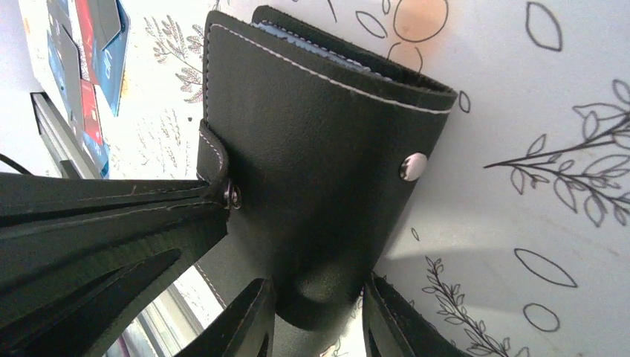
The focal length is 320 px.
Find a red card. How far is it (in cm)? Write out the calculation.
Position in the image: (88, 96)
Edges: (85, 80), (94, 141)
Apparent size = √((94 − 85)² + (141 − 80)²) = 62 px
Real size ≈ 5.7 cm
Depth = focal length × real size / apparent size = 320 × 5.7 / 62 = 29.4 cm
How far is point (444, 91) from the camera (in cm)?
6.8
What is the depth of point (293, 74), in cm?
7.3
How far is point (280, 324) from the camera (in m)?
0.107
